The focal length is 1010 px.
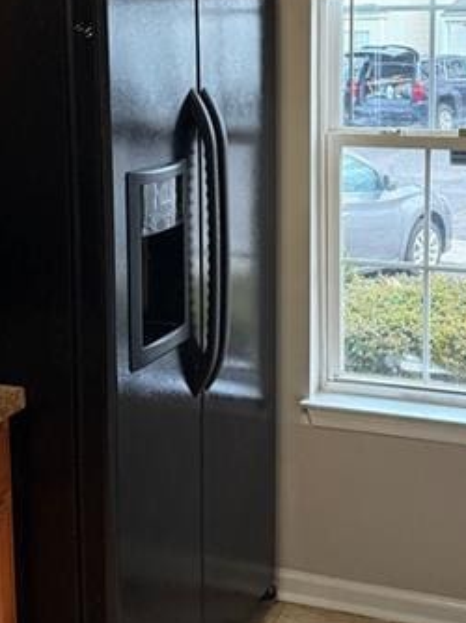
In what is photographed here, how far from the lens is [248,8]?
2.39 m

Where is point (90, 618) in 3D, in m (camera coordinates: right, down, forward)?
(-0.27, 0.59, 2.09)

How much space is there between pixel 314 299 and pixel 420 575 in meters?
0.80

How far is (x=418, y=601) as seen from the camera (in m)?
2.81

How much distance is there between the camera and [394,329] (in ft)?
9.07

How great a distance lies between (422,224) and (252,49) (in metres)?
0.65

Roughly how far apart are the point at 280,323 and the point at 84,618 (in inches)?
38.7

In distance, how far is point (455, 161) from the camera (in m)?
2.56

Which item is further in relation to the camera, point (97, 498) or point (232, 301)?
point (232, 301)

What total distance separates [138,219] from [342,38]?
0.96m

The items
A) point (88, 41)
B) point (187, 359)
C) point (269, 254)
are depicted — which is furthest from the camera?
point (269, 254)

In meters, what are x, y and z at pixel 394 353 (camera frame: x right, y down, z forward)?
(0.45, 0.11, 2.78)

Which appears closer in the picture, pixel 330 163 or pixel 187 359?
pixel 187 359

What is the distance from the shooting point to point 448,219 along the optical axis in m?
2.61

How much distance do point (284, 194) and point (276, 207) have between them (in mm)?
41

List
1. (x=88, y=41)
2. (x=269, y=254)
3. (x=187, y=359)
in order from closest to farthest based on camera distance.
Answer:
(x=88, y=41) < (x=187, y=359) < (x=269, y=254)

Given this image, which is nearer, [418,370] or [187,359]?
[187,359]

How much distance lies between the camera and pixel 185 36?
6.85 ft

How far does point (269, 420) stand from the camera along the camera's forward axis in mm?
2774

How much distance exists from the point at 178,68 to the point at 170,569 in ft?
3.53

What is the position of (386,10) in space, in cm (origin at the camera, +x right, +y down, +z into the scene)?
(40, -78, 254)

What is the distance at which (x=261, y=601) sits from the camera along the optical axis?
2890 millimetres

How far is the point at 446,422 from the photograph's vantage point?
8.66ft
